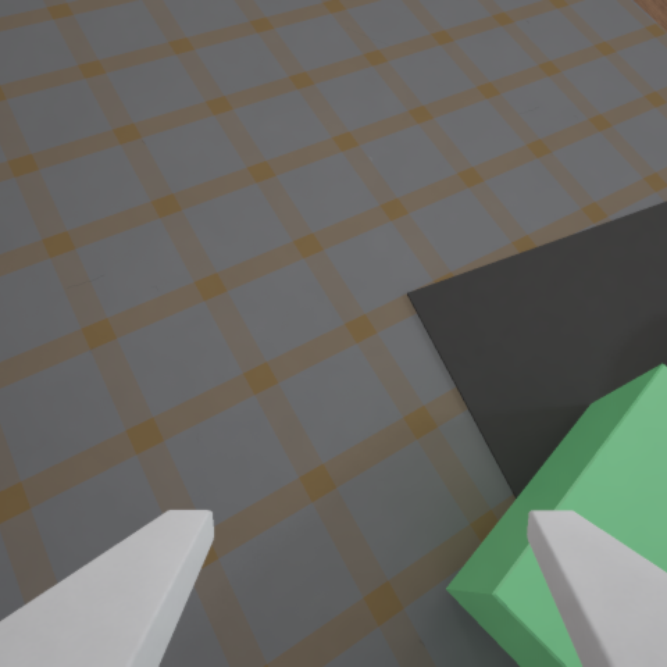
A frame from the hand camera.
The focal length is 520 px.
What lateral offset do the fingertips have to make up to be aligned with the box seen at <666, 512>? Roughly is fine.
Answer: 0.11 meters to the right, more or less.
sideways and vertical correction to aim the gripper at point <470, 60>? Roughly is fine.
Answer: Correction is 0.07 meters to the right and 0.14 meters up.
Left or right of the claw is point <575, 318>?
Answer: I'm going with right.
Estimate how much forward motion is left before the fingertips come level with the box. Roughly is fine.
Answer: Estimated 0.09 meters.
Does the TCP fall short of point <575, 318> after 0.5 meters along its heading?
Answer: no
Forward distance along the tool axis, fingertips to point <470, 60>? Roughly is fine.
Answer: 0.33 meters.
